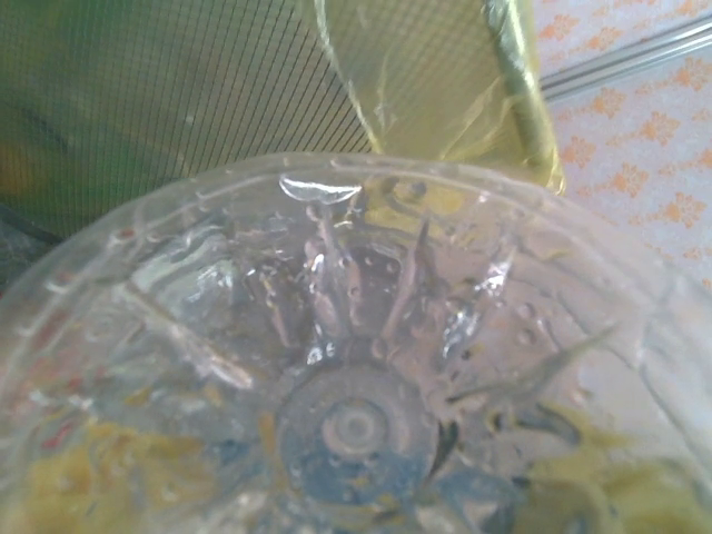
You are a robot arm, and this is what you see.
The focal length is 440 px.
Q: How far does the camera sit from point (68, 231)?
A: Roughly 0.260 m from the viewpoint.
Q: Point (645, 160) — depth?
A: The camera is 0.713 m from point (645, 160).
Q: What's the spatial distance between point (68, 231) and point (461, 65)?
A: About 0.245 m apart.
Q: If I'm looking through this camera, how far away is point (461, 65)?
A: Looks like 0.124 m.
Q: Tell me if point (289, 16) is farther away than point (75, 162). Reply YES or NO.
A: NO.
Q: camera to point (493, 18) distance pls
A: I'd say 0.113 m.
